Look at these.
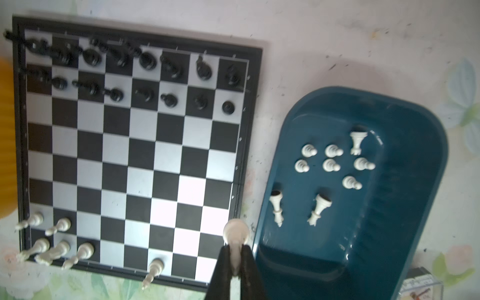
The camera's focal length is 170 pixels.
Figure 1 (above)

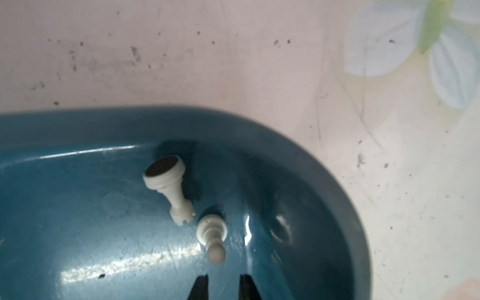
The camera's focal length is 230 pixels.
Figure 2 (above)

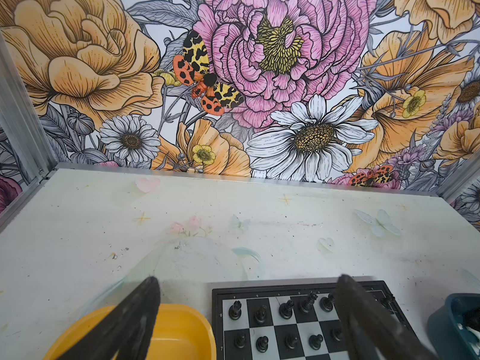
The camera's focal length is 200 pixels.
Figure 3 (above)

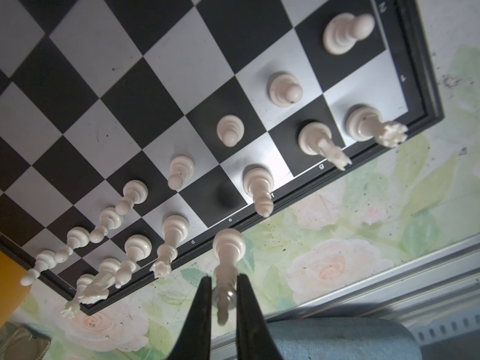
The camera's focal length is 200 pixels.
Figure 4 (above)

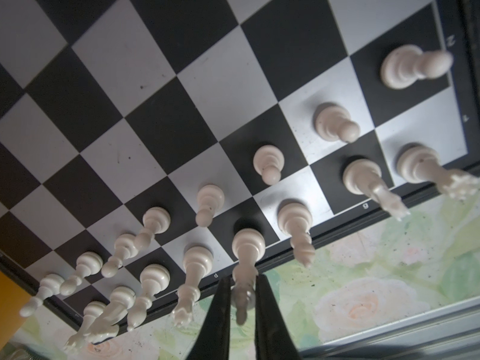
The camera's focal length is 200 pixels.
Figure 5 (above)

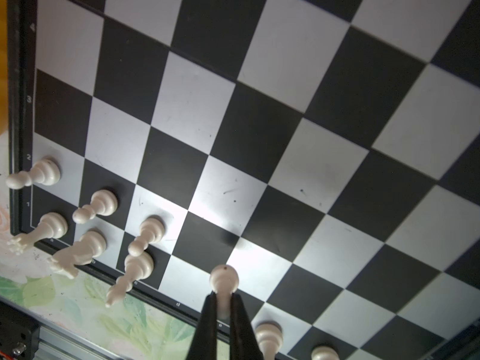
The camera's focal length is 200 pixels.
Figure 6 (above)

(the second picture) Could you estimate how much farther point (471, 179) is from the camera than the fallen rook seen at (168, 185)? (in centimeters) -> ~6.0 centimeters
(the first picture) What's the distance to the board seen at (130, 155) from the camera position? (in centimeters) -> ~22.5 centimeters
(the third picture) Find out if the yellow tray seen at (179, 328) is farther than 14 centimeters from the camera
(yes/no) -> yes
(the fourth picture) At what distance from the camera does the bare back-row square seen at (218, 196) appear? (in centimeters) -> ~14.2 centimeters
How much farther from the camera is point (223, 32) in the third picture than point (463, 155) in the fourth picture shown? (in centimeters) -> 21.1 centimeters
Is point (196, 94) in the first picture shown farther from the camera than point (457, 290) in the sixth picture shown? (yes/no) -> yes
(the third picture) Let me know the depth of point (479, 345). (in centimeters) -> ~32.9 centimeters
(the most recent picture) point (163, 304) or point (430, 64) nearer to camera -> point (430, 64)
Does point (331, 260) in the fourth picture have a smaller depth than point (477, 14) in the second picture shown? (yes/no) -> no
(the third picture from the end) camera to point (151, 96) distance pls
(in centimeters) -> ~11.3 centimeters
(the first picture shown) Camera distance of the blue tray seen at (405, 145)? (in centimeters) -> ~19.6 centimeters
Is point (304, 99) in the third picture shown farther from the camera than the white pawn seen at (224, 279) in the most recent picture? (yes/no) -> yes
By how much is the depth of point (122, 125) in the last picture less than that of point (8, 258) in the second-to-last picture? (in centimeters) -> 4.4 centimeters
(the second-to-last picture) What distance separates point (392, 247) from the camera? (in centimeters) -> ~15.3 centimeters
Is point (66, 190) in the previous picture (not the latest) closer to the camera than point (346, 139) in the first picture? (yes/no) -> yes
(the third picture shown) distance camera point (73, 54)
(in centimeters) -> ~37.6 centimeters
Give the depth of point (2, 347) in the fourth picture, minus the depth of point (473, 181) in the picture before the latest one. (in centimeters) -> 13.1 centimeters
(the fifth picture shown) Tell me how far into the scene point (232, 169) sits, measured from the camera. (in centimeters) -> ~11.3 centimeters
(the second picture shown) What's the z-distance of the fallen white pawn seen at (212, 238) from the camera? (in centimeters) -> ~10.5 centimeters
